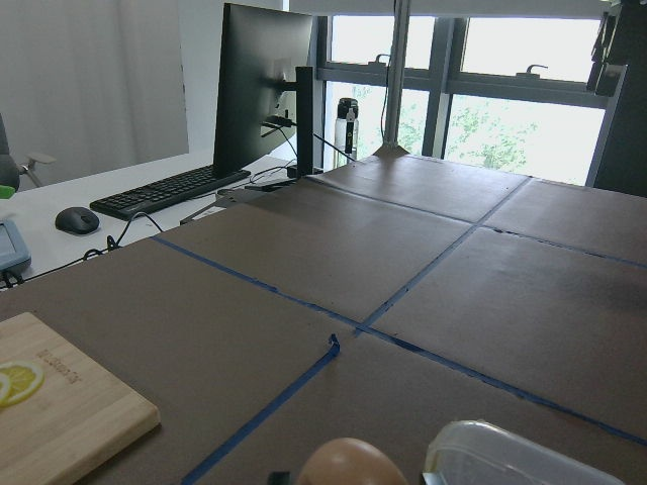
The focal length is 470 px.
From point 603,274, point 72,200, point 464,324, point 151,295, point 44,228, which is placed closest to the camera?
point 464,324

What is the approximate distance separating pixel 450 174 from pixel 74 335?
0.903 m

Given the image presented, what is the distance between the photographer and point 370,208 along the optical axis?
0.910m

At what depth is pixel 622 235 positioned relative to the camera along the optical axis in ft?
2.712

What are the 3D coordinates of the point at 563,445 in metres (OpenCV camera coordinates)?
(0.204, 0.170, 0.399)

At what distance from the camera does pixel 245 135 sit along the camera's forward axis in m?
0.978

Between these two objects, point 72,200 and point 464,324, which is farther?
point 72,200

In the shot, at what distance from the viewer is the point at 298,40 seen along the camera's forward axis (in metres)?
1.104

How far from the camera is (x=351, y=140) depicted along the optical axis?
1.318 meters

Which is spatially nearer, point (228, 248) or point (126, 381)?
point (126, 381)

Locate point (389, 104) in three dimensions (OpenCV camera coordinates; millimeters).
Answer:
(177, -379, 1267)

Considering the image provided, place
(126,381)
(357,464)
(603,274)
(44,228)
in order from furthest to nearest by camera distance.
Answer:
1. (44,228)
2. (603,274)
3. (126,381)
4. (357,464)

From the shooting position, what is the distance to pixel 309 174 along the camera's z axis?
1165mm

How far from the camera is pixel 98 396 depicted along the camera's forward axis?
406mm

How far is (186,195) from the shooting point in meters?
1.199

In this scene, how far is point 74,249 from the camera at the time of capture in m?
0.930

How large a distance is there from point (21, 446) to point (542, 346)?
50.4cm

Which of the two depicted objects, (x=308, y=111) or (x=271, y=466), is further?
(x=308, y=111)

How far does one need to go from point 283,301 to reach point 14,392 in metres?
0.293

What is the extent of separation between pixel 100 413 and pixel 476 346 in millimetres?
380

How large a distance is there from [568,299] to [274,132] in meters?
0.754

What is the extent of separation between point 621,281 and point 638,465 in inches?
14.22

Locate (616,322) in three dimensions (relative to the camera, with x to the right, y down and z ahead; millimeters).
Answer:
(357, 95, 573)
